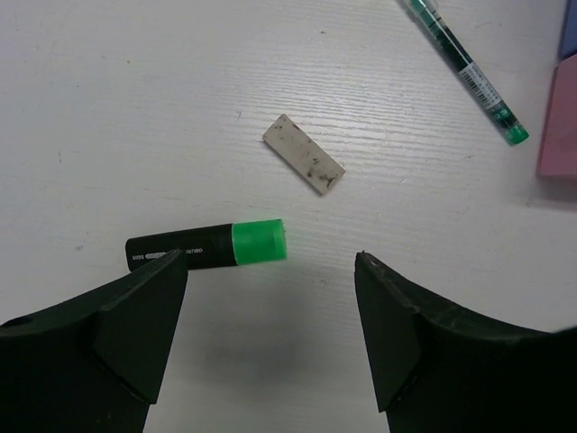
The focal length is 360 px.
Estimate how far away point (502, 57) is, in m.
0.221
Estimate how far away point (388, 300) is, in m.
0.090
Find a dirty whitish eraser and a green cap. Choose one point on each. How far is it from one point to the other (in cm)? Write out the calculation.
Dirty whitish eraser: at (285, 137), depth ~ 22.1 cm
Green cap: at (259, 243), depth ~ 22.3 cm
Difference across the image ~ 6.8 cm
Depth difference = 22.3 - 22.1 = 0.2 cm
Distance = sqrt(difference across the image**2 + depth difference**2) = sqrt(6.8**2 + 0.2**2) = 6.8 cm
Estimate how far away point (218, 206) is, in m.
0.238
